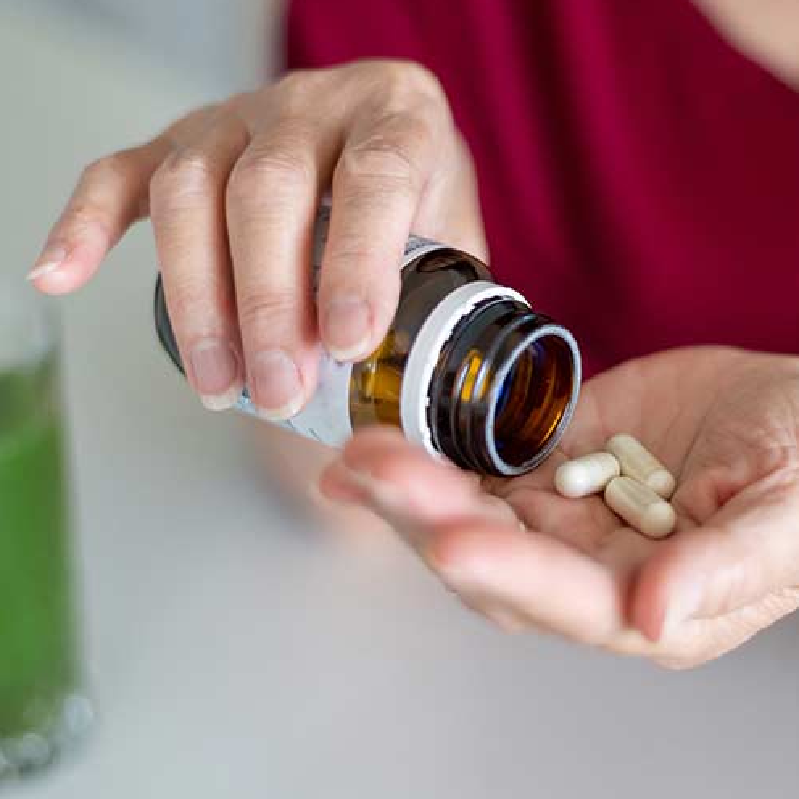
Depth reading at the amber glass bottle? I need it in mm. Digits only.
555
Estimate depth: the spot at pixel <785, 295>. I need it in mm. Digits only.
835
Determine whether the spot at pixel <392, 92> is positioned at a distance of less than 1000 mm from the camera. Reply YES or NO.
YES.
